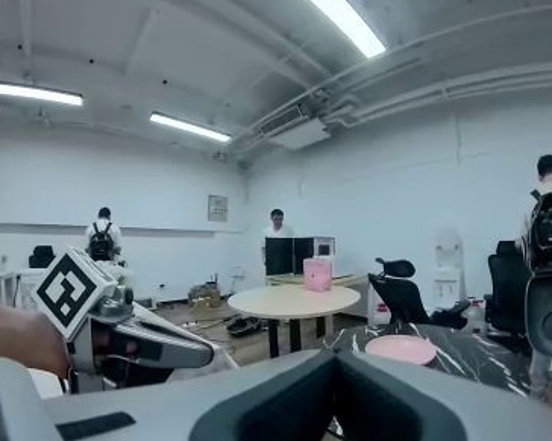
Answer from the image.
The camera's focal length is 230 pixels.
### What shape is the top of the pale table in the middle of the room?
The tabletop is round.

### Is the spot at (252,184) in excess of 10 feet from the lens? Answer yes or no.
Yes.

### I'd like the distance from the camera to the plate at (401,350). No need to be exact.
2 feet.

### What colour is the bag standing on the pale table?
It's pink.

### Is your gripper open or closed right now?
My gripper looks closed, with its dark fingers meeting at the bottom of the view.

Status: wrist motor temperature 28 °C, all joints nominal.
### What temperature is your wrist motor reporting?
28 °C

